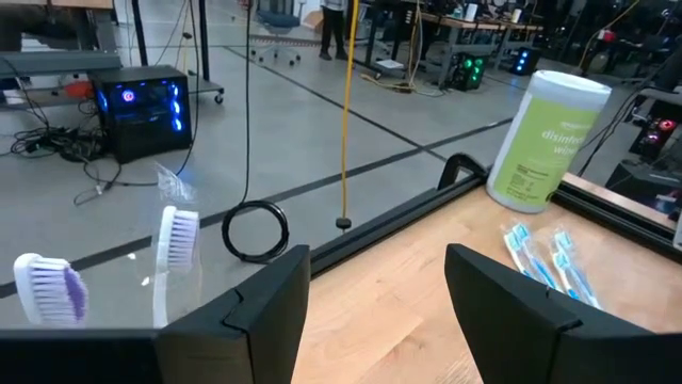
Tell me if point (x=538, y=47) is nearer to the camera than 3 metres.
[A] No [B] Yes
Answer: A
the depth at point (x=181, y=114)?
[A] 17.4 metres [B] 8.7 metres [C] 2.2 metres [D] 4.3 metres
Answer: C
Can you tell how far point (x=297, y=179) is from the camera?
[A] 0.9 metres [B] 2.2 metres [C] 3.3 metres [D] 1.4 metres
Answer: B
